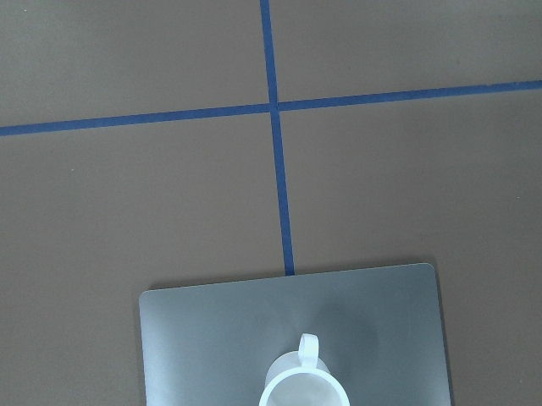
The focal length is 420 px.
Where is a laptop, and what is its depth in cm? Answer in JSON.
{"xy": [203, 337], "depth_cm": 40.0}
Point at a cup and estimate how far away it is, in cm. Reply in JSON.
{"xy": [303, 384], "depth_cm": 35.5}
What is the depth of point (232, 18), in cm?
43.1
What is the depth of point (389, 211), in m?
0.420
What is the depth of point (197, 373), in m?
0.397
